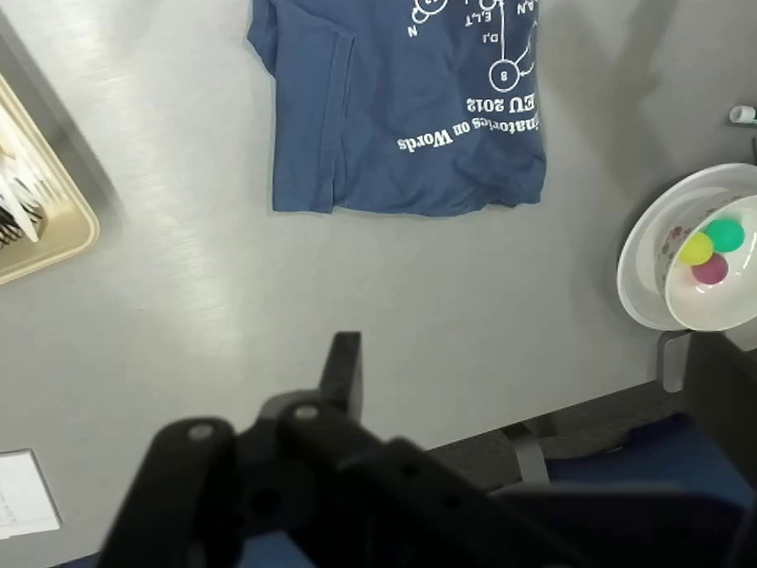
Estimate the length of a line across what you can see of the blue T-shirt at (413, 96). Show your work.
Real size ≈ 23.8 cm
Edge pixels: (274, 96), (537, 96)
Size in the image = 537 - 274 = 263 px
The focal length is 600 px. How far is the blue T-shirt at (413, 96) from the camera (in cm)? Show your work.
Depth = focal length × real size / size in the image = 600 × 23.8 / 263 = 54.3 cm
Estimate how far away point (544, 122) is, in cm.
61.7
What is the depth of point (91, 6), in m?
0.487
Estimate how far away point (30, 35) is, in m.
0.488
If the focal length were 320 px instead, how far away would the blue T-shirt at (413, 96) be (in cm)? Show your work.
Depth = focal length × real size / size in the image = 320 × 23.8 / 263 = 29.0 cm
